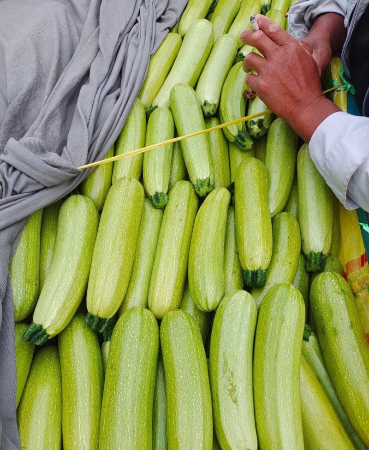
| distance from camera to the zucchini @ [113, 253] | 69.9 centimeters |
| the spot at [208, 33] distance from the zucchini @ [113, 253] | 50.1 centimeters |
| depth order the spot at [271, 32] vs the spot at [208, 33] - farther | The spot at [208, 33] |
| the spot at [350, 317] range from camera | 67.1 centimeters |
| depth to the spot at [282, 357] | 62.4 centimeters |
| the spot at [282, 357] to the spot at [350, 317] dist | 11.4 centimeters |
